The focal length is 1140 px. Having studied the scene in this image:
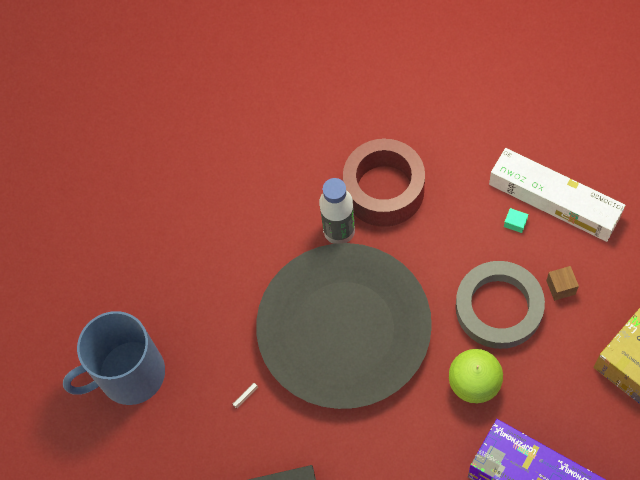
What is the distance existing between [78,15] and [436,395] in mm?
806

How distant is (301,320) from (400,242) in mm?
175

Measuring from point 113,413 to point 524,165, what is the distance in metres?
0.643

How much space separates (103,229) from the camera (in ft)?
5.254

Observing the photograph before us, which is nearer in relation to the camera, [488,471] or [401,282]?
[488,471]

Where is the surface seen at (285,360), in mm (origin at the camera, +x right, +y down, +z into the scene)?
(-45, 158, 1492)

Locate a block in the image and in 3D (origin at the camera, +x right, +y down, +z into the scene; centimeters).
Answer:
(516, 220), at (26.6, -2.6, 154.7)

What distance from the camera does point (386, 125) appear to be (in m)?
1.640

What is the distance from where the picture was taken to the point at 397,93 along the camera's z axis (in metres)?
1.661

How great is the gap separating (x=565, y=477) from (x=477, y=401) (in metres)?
0.145

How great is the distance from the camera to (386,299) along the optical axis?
5.006 feet

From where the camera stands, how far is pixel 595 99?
1635mm

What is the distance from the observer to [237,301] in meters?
1.544

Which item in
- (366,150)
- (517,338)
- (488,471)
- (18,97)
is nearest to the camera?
(488,471)

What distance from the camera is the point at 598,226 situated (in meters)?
1.520

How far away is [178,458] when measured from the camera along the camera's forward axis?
1.461m

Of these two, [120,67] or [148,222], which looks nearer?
[148,222]

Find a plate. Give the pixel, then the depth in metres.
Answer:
[343, 325], 1.516 metres

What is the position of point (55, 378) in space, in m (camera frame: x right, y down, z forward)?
(-0.351, 0.184, 1.516)
